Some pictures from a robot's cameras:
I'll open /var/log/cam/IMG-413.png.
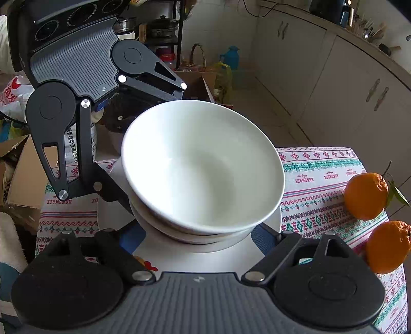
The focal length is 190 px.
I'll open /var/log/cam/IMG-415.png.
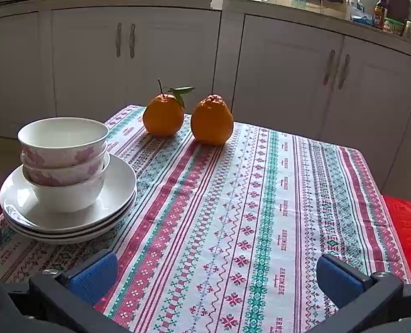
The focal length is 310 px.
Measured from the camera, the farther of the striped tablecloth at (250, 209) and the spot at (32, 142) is the striped tablecloth at (250, 209).
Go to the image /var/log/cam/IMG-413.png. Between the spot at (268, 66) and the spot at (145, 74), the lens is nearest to the spot at (145, 74).
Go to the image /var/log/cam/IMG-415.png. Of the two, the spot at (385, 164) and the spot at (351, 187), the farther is the spot at (385, 164).
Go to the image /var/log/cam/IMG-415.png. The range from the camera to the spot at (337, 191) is 49.2cm.
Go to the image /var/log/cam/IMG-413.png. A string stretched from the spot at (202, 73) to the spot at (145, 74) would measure 84.0cm.
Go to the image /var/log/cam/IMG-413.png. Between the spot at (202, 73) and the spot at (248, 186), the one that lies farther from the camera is the spot at (202, 73).
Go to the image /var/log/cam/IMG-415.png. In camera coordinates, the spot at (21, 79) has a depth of 128.9cm.
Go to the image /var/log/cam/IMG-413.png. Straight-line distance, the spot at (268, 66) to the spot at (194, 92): 78.3cm.
